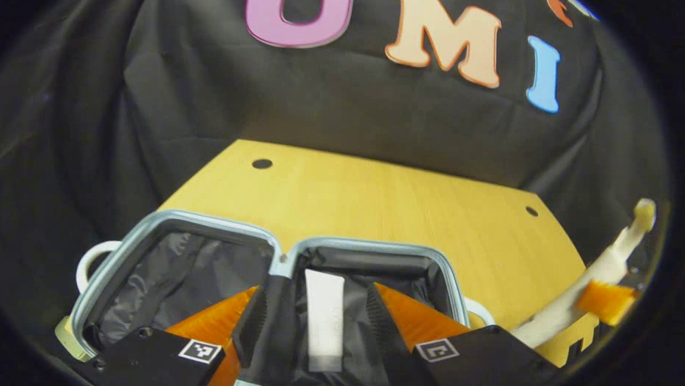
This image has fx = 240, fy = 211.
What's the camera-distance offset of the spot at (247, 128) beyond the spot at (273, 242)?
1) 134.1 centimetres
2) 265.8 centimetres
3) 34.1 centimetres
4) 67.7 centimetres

3

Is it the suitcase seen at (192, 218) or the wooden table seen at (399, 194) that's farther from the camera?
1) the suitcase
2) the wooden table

2

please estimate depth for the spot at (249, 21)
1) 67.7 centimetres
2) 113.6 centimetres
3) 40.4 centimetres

3

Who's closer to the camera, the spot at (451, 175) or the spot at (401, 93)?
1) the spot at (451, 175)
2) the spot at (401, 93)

2

